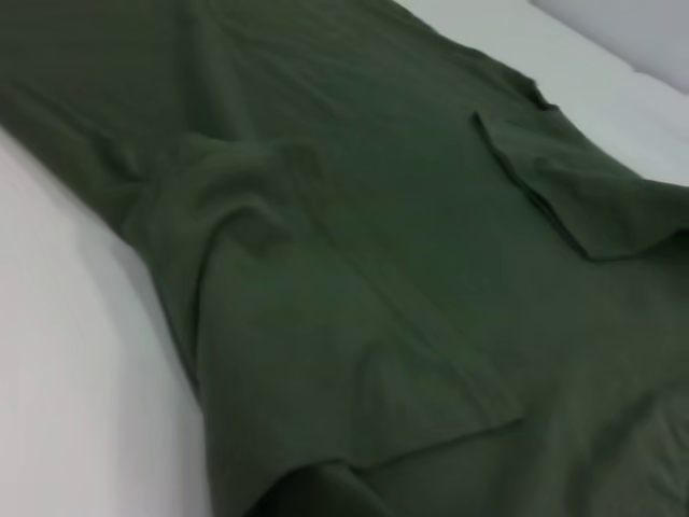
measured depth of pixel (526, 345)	32.1 cm.
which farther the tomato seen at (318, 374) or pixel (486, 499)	Not in view.
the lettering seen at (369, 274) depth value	Lettering not found.
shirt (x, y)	(377, 270)
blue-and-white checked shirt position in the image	Not in the image.
